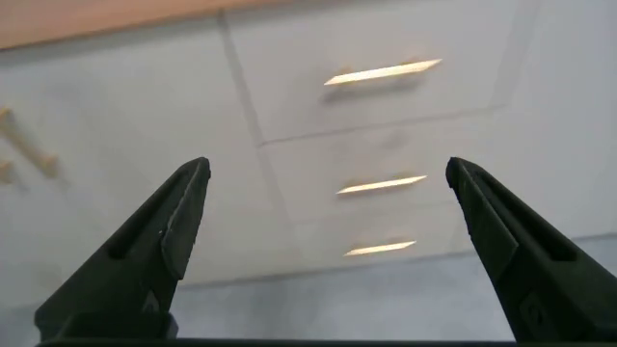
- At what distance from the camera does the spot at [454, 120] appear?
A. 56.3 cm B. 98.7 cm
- A
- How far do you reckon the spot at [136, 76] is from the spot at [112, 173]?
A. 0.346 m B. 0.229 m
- B
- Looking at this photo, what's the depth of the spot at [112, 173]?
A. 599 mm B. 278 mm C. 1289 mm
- A
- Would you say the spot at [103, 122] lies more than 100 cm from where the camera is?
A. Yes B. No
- B
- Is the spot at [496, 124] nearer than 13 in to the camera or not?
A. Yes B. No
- B
